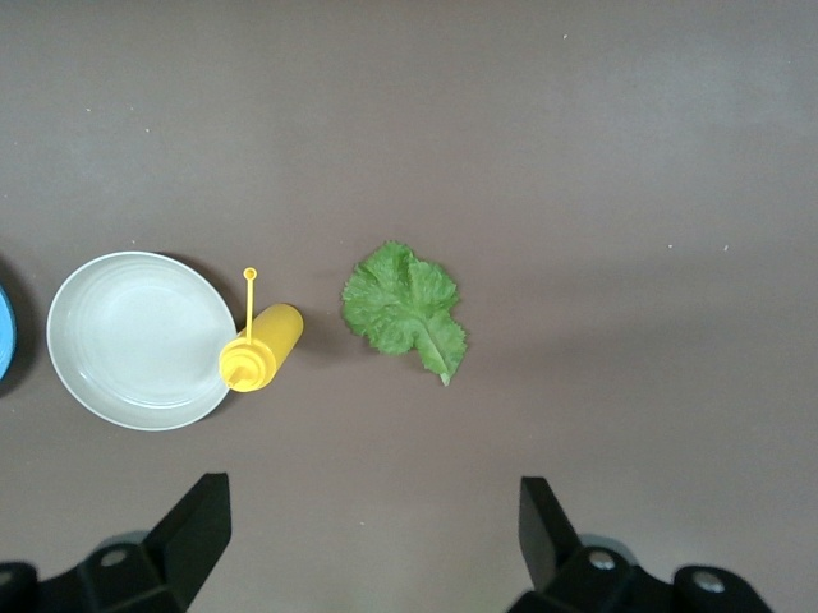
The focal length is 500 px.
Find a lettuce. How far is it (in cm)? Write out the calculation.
Position in the image: (403, 310)
Opposite edges: (352, 274), (466, 342)
Size in pixels = √((466 - 352)² + (342 - 274)²) = 133 px
Physical size ≈ 14.7 cm
Distance = focal length × physical size / size in pixels = 500 × 14.7 / 133 = 55.3 cm
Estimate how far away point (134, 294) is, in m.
0.526
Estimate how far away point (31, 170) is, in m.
0.498
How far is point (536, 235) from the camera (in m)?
0.537
